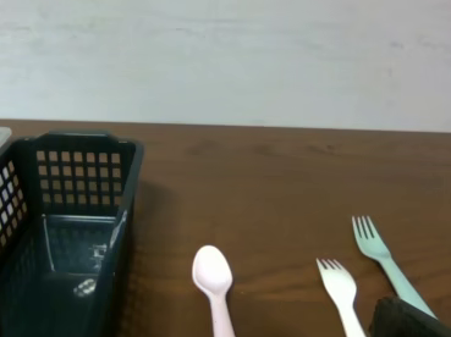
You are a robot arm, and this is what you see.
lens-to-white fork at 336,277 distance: 13.2 inches
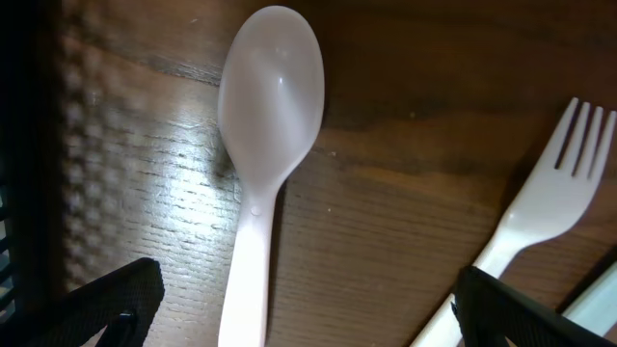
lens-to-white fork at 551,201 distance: 4.4 inches
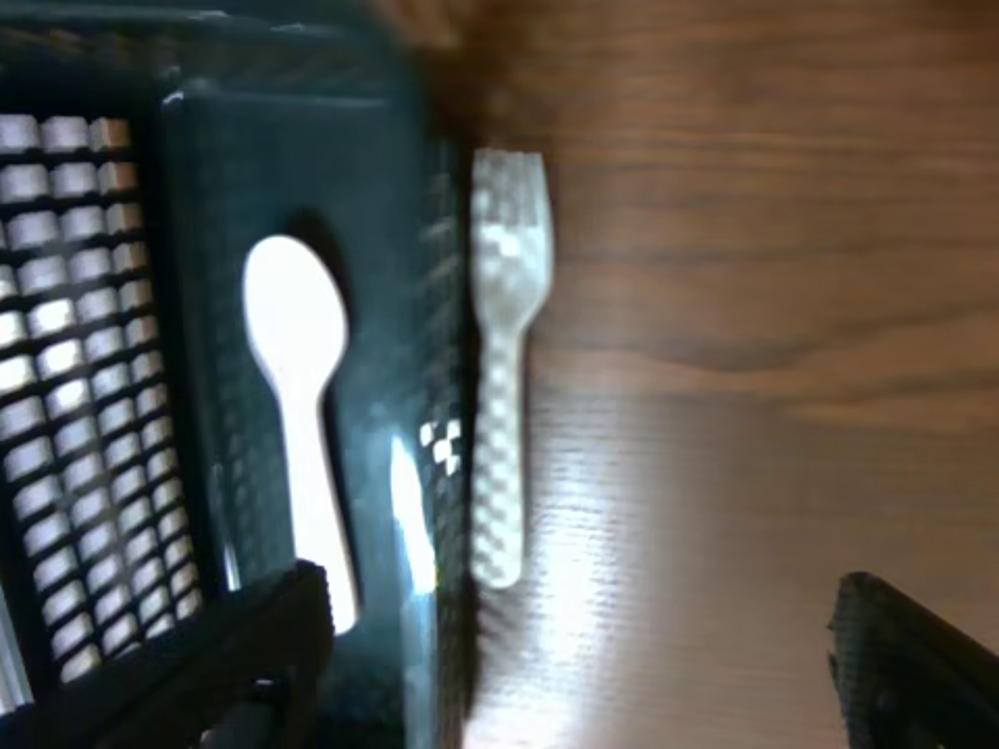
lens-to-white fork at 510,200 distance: 8.3 inches
